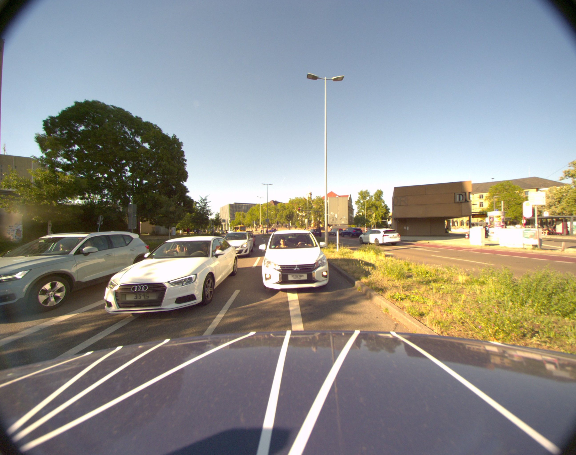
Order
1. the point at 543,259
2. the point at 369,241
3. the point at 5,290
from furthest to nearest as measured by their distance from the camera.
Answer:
the point at 369,241, the point at 543,259, the point at 5,290

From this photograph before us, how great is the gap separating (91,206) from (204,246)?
39.4 meters

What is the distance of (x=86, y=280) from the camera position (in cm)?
501

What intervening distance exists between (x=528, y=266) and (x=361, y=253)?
634 centimetres

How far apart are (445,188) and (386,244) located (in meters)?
19.0

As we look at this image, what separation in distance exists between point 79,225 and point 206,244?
36800 mm

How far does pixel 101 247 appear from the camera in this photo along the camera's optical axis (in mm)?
5605

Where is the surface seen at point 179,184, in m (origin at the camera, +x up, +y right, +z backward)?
(6.59, -16.20, -29.83)

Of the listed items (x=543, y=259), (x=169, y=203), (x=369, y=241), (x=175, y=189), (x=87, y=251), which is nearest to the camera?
(x=87, y=251)

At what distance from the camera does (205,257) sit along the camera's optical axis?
5.65m

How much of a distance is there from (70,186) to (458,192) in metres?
38.0

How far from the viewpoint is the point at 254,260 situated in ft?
35.3

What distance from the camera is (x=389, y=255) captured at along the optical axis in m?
12.3

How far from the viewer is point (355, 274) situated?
6.54m

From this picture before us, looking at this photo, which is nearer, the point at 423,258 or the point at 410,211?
the point at 423,258

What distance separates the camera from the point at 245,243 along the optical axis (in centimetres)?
1146

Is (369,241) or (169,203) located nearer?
(369,241)

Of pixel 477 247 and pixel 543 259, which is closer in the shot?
pixel 543 259

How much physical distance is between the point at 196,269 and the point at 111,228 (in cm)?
4243

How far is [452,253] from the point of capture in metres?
12.0

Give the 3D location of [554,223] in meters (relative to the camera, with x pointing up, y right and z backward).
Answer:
(0.88, 38.95, -29.69)

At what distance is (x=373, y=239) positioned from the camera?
17.8m

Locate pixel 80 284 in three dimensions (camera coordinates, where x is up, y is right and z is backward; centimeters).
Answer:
(-133, -503, -488)
